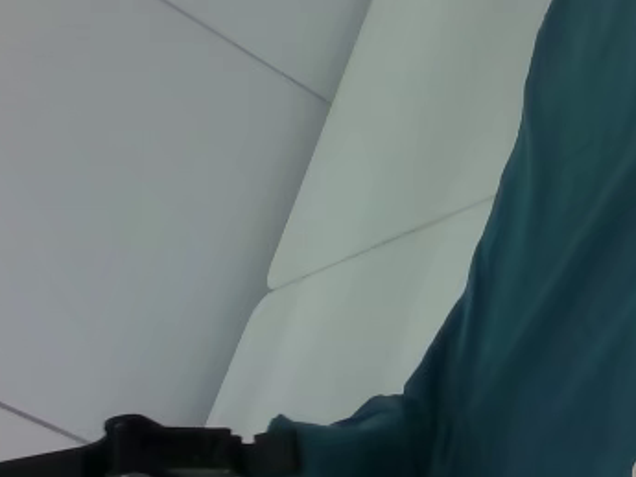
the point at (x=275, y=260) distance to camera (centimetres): 98.0
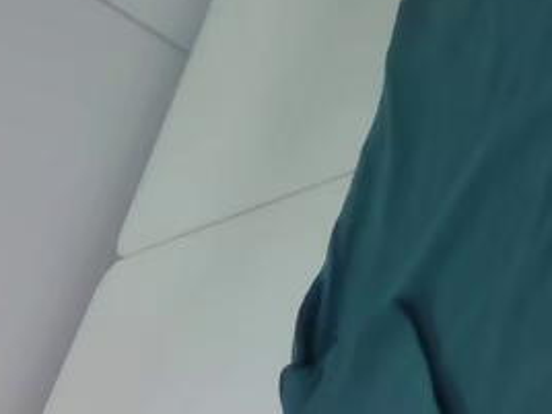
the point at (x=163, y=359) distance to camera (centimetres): 83.0
